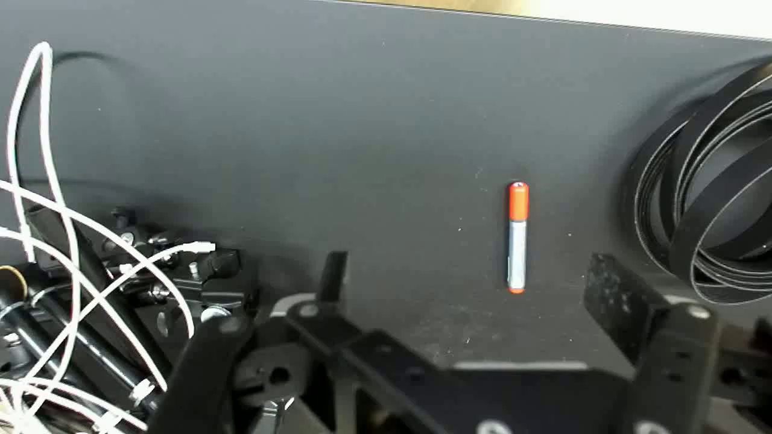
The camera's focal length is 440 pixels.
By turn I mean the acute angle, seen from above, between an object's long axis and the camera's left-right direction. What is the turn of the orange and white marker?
About 84 degrees
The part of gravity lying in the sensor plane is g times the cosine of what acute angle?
About 64 degrees
